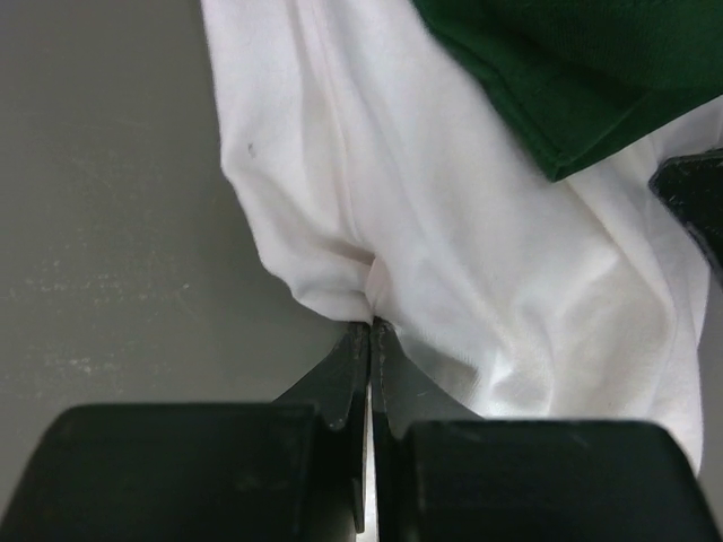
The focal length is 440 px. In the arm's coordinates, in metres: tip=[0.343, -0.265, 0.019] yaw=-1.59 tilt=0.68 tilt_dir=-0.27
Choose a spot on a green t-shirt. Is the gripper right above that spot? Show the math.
Green t-shirt: at (565, 68)
Going straight down, the gripper lands at: (370, 328)
Gap right in the picture ≈ 0.046 m
Gap up in the picture ≈ 0.077 m
Picture right, in the arm's axes = (cos(yaw), sin(yaw)) = (cos(-1.59), sin(-1.59)) = (-0.019, -1.000)
Picture up, in the arm's axes = (-sin(yaw), cos(yaw)) = (1.000, -0.019)
Move = gap right · picture right + gap up · picture up = 0.046 · (-0.019, -1.000) + 0.077 · (1.000, -0.019) = (0.076, -0.047) m
Target = tip + move = (0.343, -0.265) + (0.076, -0.047) = (0.419, -0.312) m
Distance to move = √(0.076² + (-0.047)²) = 0.089 m
Lined up (within 0.02 m)? 0.089 ≥ 0.02, so no
